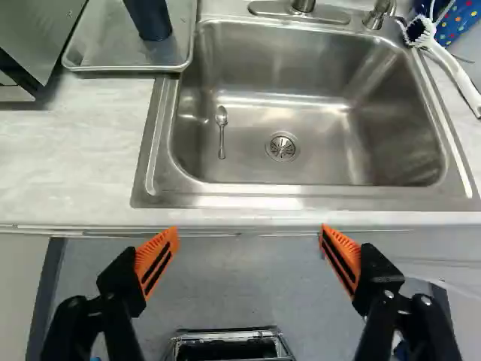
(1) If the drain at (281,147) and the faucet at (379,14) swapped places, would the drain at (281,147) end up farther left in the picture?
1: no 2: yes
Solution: 1
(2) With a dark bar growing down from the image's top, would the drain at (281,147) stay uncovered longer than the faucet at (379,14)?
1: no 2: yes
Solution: 2
